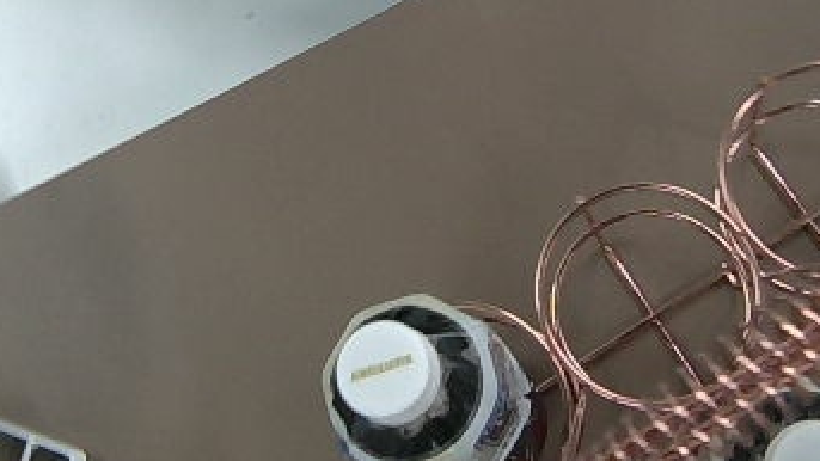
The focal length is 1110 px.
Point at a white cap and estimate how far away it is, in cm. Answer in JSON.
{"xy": [386, 366], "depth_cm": 33.7}
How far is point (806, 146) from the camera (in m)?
0.54
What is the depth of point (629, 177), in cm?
55.5
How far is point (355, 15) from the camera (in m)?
0.71
